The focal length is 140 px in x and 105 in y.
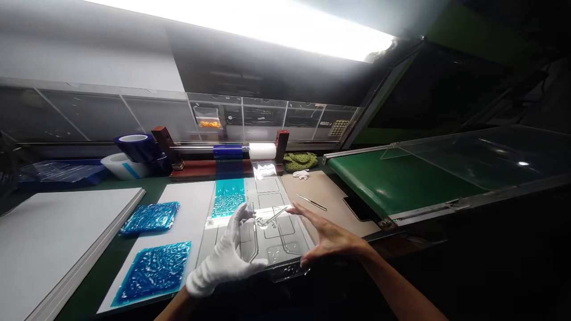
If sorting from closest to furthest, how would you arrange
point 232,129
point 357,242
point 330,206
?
1. point 357,242
2. point 330,206
3. point 232,129

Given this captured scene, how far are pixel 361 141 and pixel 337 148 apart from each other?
14.20 inches

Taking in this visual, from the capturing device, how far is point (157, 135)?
551mm

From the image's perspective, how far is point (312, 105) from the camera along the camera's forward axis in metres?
0.737

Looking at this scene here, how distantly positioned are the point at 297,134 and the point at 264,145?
0.812 feet

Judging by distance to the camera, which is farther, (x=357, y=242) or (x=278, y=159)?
(x=278, y=159)

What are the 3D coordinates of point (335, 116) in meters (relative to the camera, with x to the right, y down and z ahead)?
(0.319, -0.356, 0.841)

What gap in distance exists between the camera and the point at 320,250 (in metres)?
0.234

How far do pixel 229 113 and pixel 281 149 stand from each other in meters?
0.345

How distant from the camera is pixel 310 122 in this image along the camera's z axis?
818mm

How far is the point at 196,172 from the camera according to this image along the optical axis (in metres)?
0.713

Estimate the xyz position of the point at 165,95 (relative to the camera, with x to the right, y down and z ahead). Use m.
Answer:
(-0.465, -0.338, 0.546)

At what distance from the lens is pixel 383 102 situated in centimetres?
92.1

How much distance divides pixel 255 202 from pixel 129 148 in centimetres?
64.5

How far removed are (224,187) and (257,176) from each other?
181 millimetres

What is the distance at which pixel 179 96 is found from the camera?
56.7 cm

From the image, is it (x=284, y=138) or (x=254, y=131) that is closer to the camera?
(x=284, y=138)

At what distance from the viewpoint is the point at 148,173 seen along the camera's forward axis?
708 mm

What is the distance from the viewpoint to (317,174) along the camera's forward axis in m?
0.879

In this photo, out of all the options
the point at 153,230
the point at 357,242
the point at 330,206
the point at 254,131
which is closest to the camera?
the point at 357,242

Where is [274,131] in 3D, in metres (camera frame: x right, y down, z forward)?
(-0.054, -0.240, 0.867)

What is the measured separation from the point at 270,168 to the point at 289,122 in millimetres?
358

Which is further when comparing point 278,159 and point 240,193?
point 278,159
